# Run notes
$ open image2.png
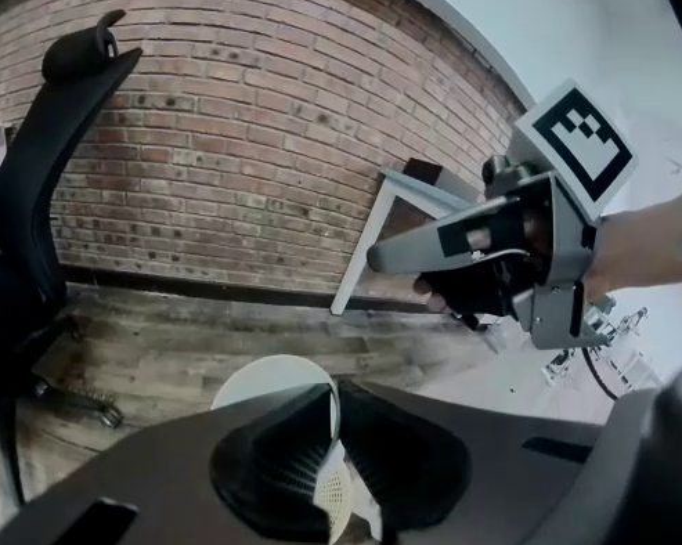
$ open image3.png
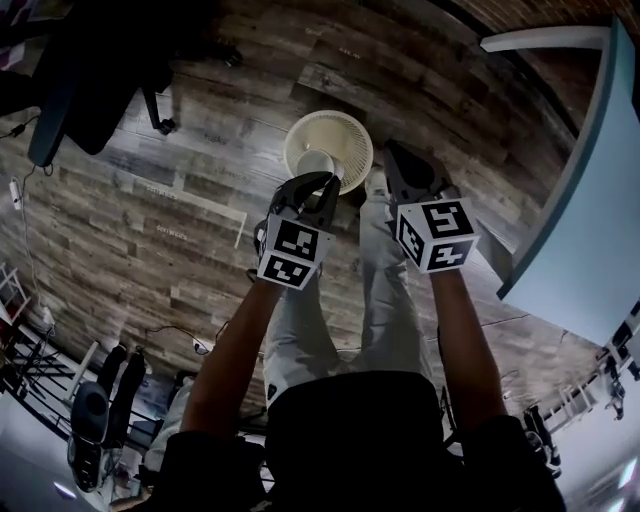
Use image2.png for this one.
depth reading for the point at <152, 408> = 42 centimetres
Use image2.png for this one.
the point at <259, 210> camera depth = 75 centimetres
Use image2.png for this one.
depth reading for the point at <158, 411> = 42 centimetres
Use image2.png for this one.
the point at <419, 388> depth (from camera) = 88 centimetres
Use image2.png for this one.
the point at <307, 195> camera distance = 78 centimetres
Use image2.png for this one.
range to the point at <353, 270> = 99 centimetres
